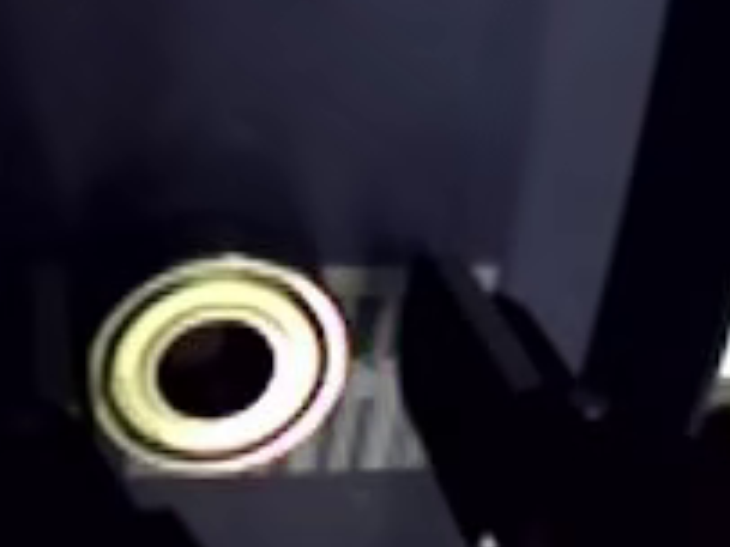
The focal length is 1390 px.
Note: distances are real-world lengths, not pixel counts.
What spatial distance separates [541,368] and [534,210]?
38 mm

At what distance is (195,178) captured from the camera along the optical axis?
0.175 m

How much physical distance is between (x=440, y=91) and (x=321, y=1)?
2.1cm

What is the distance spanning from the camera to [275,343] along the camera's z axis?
17.9cm

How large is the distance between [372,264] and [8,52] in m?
0.058

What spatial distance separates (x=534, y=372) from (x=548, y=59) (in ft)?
0.150

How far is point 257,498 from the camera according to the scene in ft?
0.675

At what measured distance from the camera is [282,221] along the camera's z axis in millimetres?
181

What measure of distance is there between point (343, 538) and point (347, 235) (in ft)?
0.179

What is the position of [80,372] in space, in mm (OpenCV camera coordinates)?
(-37, 13, 179)

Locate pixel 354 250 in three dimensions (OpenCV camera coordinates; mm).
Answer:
(-2, -3, 187)

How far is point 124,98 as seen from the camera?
0.547ft

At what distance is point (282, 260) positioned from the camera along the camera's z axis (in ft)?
0.583

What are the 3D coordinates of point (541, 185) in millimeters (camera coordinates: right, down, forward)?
(24, -12, 189)

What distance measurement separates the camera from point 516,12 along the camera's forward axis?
0.572 feet

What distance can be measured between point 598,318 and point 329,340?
0.045 metres

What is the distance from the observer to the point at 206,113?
6.73 inches

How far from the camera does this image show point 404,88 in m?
0.176
